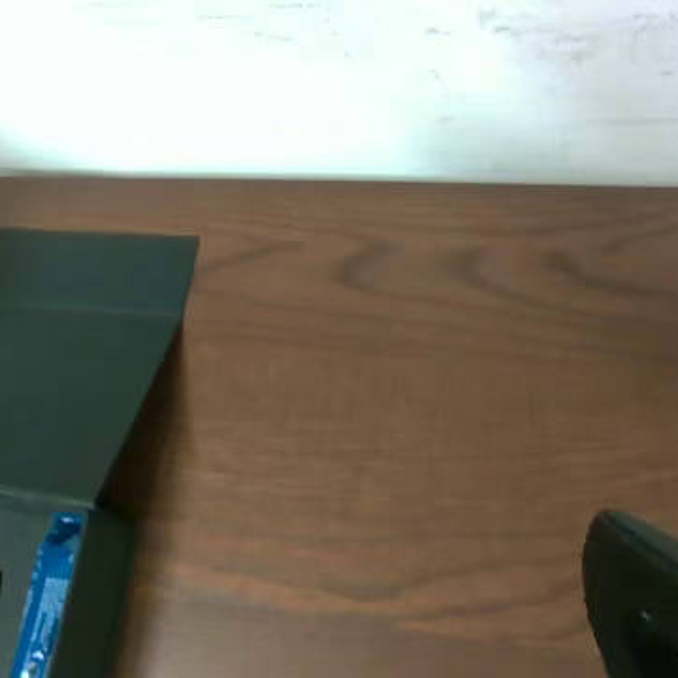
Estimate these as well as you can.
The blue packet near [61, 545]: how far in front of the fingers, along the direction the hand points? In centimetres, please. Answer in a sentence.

Depth-wise, along the approach, the blue packet near [61, 545] lies in front of the fingers by 24.1 cm.

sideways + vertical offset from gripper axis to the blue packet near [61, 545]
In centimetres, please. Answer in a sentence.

To line the gripper up with the blue packet near [61, 545] in its own frame, it should move 14.8 cm left and 22.7 cm down.

